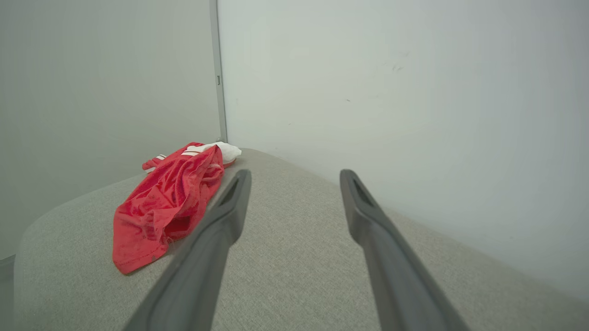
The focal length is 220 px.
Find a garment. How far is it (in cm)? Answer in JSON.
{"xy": [160, 213], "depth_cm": 29.5}
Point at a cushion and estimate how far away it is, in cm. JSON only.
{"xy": [295, 284], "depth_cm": 27.1}
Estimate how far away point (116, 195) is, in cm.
42.9
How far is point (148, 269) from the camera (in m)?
0.282
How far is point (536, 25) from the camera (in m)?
0.336
